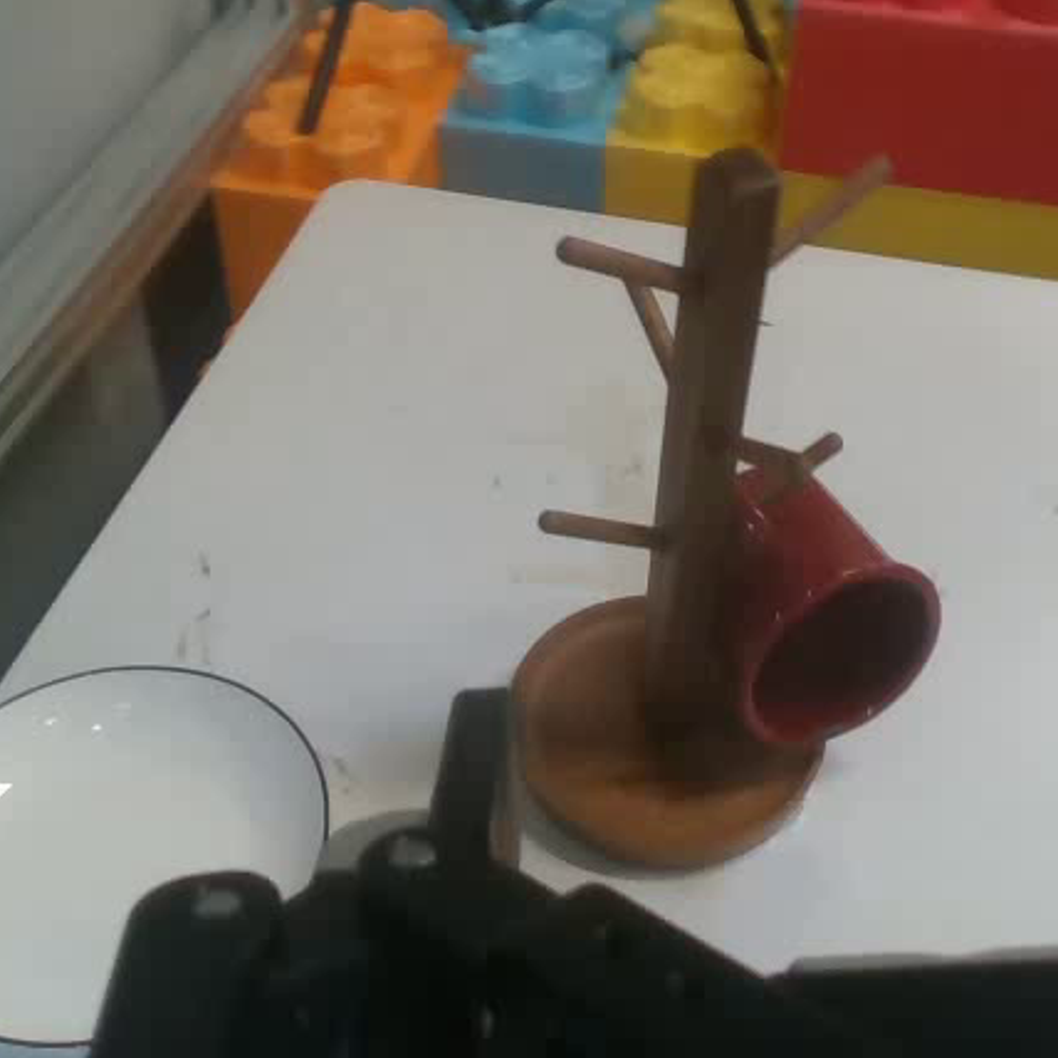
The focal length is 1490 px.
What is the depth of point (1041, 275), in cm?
129.2
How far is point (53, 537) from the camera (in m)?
1.207
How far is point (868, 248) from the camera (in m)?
1.306
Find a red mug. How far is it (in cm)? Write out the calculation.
Pixel: (849, 663)
Edges: (823, 738), (842, 509)
Apparent span = √((842 - 823)² + (738 - 509)²) = 230 px
Physical span ≈ 10.2 cm
Depth = focal length · physical span / apparent span = 1490 · 10.2 / 230 = 66.1 cm
